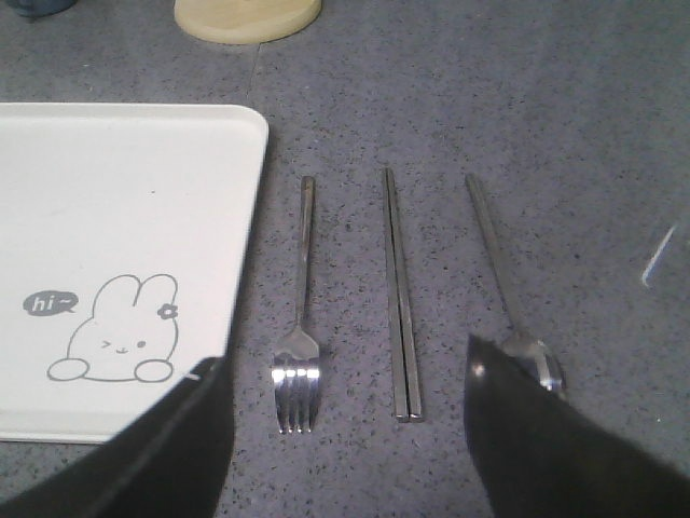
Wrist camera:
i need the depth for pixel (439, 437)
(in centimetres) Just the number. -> 26.2
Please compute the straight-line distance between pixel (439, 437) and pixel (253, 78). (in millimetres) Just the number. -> 342
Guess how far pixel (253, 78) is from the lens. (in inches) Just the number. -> 18.5
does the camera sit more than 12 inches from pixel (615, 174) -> yes
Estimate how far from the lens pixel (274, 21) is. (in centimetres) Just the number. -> 51.0
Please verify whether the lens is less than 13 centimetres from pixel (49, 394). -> no
